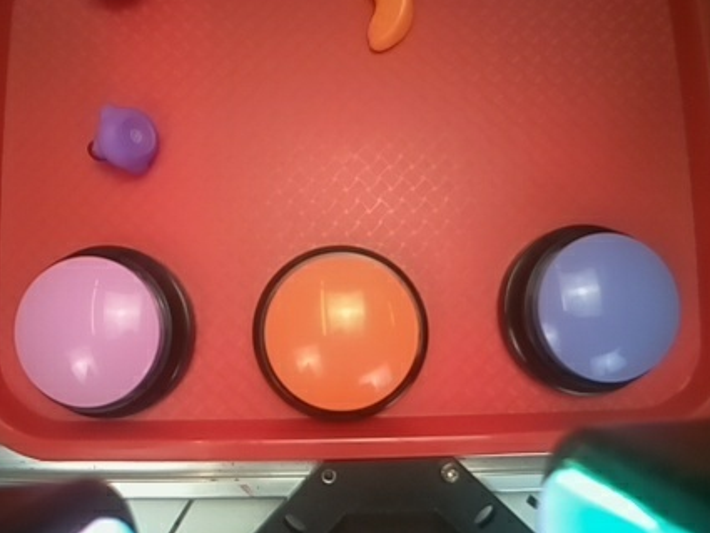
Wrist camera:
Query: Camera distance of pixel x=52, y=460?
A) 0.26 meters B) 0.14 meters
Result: A
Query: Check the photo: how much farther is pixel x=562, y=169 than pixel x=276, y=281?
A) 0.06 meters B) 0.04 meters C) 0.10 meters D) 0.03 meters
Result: B
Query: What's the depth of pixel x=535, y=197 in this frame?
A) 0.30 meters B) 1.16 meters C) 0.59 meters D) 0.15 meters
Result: A
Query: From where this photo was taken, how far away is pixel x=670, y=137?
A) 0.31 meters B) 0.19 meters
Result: A
